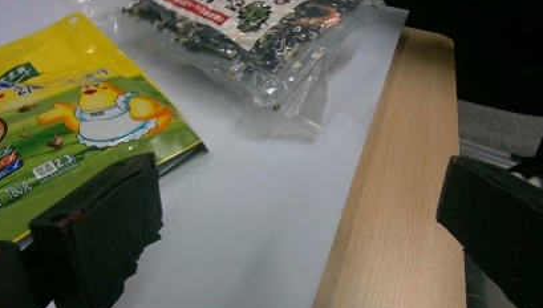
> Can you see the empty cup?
no
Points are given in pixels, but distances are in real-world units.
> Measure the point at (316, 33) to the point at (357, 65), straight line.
Roughly 0.079 m in a straight line.
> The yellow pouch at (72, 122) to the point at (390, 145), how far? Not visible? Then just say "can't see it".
Around 0.224 m, point to point.
